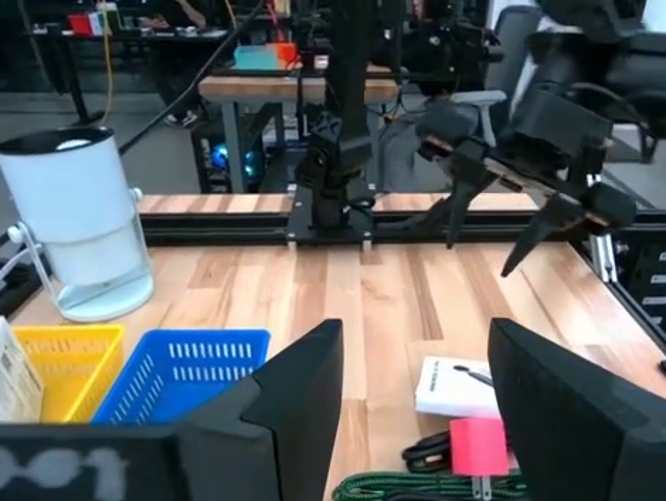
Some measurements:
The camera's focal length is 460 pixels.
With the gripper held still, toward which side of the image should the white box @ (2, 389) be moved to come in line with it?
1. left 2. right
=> 2
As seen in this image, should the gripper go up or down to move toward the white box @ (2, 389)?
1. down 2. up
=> 1
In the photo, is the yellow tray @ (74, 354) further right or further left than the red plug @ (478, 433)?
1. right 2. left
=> 2
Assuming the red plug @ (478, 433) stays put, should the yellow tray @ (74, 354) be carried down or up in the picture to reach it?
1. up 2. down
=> 2
